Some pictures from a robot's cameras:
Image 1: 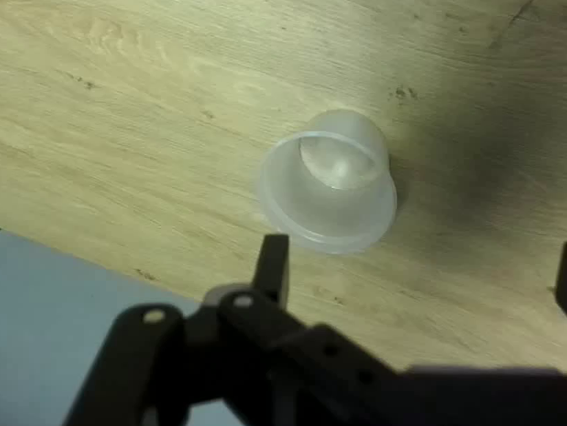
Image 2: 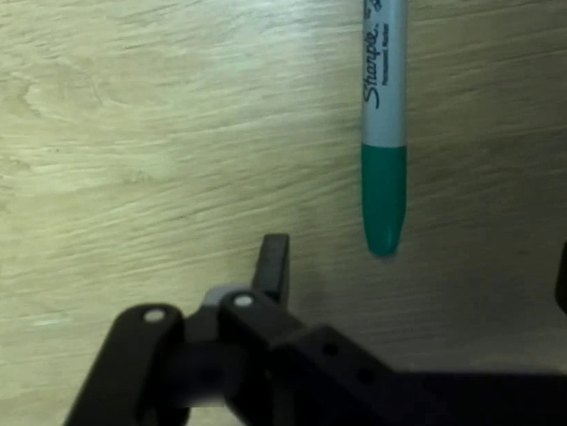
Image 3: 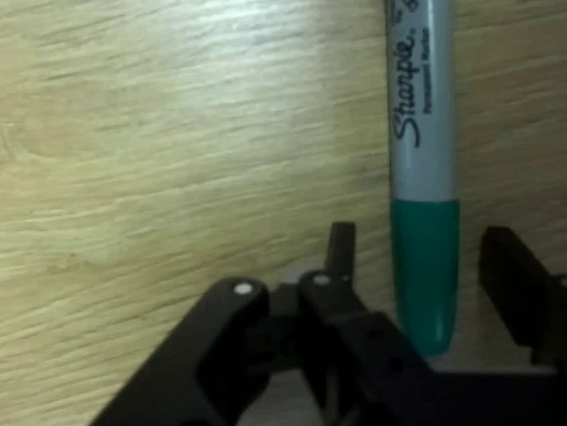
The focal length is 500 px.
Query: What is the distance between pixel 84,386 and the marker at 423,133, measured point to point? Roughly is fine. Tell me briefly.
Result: Straight-line distance, pixel 84,386 to the marker at 423,133: 5 inches.
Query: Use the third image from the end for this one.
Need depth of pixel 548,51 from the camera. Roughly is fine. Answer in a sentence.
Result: Pixel 548,51 is at a depth of 14 inches.
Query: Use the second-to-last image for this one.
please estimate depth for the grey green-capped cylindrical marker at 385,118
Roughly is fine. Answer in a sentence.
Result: The camera's distance to the grey green-capped cylindrical marker at 385,118 comes out to 8 inches.
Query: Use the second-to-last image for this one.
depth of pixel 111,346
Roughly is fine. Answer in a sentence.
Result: The camera sees pixel 111,346 at a depth of 4 inches.
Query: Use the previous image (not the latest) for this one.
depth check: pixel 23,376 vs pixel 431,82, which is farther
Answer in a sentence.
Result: Comparing pixel 23,376 with pixel 431,82, the object at greater depth is pixel 23,376.
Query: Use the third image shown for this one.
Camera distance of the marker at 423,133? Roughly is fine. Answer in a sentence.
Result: The marker at 423,133 sits 6 inches from the camera.
